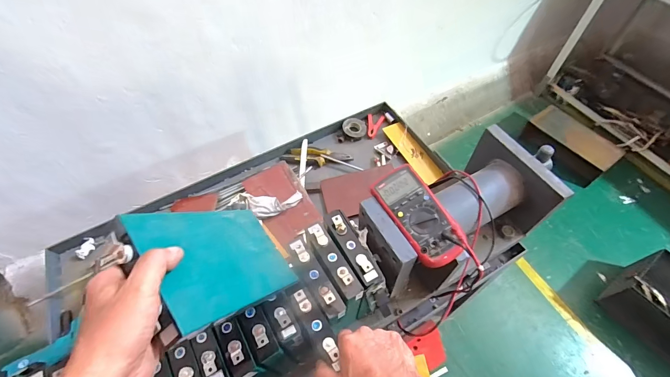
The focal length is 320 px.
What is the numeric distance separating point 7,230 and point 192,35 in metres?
1.123

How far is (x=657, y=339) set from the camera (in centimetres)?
123.3

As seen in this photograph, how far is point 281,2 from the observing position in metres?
1.061

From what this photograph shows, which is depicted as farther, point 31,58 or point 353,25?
point 353,25

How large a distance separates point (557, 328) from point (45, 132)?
206.3 centimetres

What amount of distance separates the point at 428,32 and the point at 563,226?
1.135 meters

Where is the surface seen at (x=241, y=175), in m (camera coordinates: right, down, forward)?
(-0.277, -0.040, 0.960)

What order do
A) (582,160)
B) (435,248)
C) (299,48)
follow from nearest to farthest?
1. (435,248)
2. (299,48)
3. (582,160)

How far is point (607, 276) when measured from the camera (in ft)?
4.748

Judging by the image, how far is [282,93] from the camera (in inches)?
51.74

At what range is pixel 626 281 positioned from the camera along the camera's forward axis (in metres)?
1.277

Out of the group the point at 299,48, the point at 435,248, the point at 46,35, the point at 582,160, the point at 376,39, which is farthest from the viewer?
the point at 582,160

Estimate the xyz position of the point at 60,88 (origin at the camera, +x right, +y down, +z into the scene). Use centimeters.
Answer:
(-83.7, -30.5, 98.8)

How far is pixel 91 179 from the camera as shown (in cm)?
132.3

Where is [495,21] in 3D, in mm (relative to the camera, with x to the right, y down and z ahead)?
(803, -834, 1618)

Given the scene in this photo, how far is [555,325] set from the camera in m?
1.352

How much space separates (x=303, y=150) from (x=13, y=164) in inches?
41.71

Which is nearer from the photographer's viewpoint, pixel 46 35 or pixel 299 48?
pixel 46 35

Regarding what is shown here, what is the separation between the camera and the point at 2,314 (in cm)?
141.1

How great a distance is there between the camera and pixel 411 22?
1.413m

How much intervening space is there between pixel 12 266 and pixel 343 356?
1658mm

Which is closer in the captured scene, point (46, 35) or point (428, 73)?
point (46, 35)

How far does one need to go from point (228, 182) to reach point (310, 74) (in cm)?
61.2
